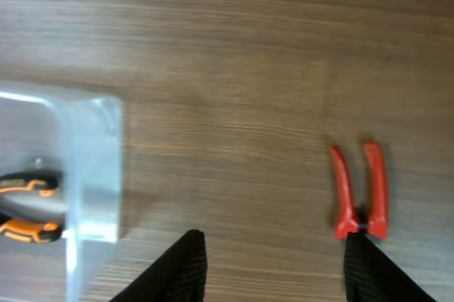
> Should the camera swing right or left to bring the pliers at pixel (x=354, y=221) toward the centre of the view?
Right.
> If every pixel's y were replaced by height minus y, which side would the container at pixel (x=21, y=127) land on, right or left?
Left.
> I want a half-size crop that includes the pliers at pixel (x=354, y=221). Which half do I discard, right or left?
Left.
